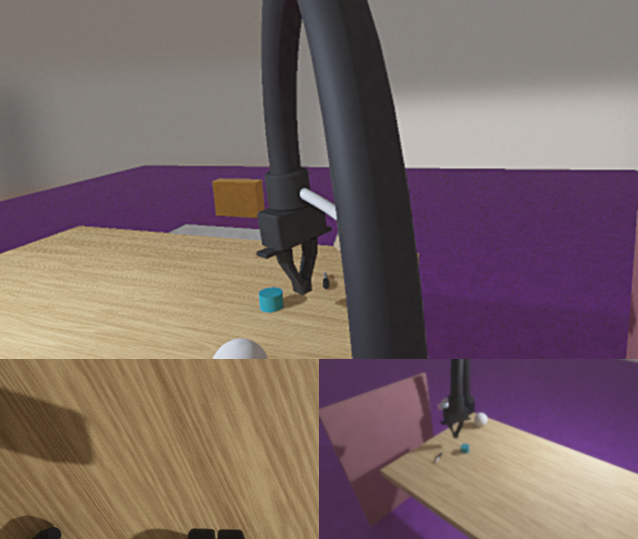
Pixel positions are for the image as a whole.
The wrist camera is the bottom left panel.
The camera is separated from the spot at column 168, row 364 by 11.9 cm.
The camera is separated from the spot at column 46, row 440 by 14.5 cm.
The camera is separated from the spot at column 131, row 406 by 13.0 cm.
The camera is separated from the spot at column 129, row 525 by 16.6 cm.
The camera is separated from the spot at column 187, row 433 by 13.3 cm.
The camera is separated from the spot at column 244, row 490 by 14.5 cm.
